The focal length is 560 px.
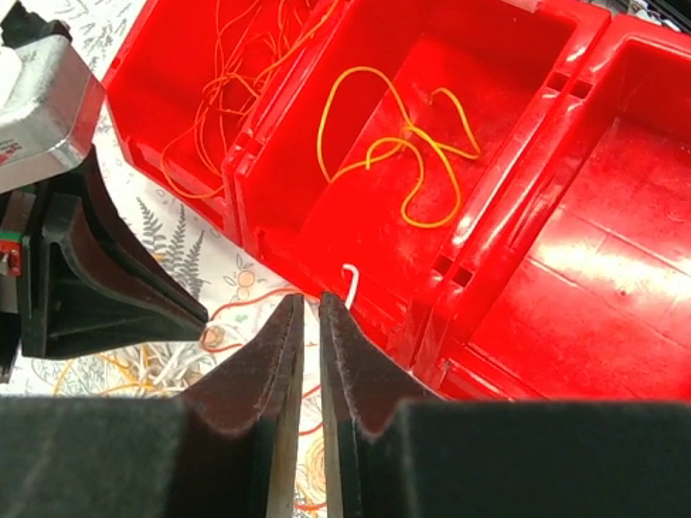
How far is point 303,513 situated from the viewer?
328 mm

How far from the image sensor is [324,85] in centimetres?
28.5

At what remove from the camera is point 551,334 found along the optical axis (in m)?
0.288

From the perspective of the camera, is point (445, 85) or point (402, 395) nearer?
point (402, 395)

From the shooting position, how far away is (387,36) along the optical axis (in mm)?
304

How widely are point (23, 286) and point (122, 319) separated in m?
0.061

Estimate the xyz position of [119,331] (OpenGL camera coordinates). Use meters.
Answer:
(-0.113, -0.036, -0.272)

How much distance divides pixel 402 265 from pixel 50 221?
188 millimetres

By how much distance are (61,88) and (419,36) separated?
0.227m

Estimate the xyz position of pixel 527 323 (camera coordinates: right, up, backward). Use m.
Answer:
(0.093, -0.033, -0.292)

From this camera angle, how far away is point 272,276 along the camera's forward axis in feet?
1.167

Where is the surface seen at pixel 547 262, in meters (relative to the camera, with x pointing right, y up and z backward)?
(0.104, -0.002, -0.292)

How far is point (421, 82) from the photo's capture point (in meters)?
0.330

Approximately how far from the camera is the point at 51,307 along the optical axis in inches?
9.26

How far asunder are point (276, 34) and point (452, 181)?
164 millimetres

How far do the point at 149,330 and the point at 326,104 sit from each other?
146mm

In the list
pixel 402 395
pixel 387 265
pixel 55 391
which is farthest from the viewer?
pixel 55 391

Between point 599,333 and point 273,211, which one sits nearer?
point 599,333

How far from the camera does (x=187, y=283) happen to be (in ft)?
1.243

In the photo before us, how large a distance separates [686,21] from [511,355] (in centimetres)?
17.5

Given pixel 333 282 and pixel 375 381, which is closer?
pixel 375 381

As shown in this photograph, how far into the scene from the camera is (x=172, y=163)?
13.45 inches

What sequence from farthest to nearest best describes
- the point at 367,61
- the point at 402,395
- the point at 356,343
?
the point at 367,61, the point at 356,343, the point at 402,395
